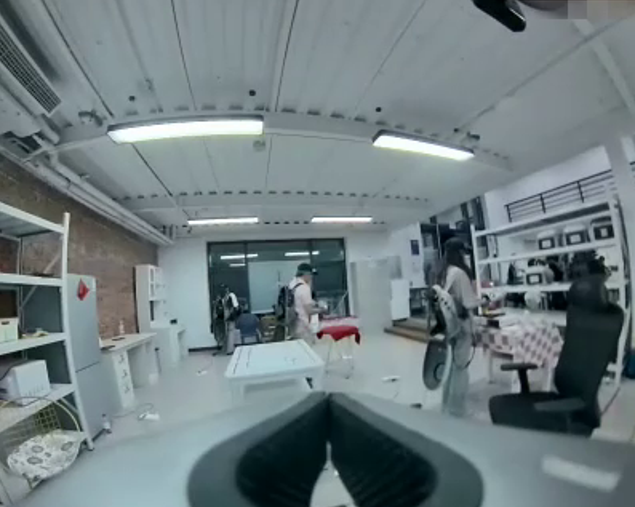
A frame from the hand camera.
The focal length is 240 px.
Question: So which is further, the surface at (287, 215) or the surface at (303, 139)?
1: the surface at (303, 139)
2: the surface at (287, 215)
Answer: 2

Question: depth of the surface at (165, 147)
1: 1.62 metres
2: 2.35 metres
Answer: 2

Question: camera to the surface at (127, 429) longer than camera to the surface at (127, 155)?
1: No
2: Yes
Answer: 1

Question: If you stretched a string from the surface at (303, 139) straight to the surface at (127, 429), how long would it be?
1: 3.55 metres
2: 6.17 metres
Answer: 1

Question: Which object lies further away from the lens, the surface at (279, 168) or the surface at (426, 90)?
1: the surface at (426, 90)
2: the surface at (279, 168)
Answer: 2

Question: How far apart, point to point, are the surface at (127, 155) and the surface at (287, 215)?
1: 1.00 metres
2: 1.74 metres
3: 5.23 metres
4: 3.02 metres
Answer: 4

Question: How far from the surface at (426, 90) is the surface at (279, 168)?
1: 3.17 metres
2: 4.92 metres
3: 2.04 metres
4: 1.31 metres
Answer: 3

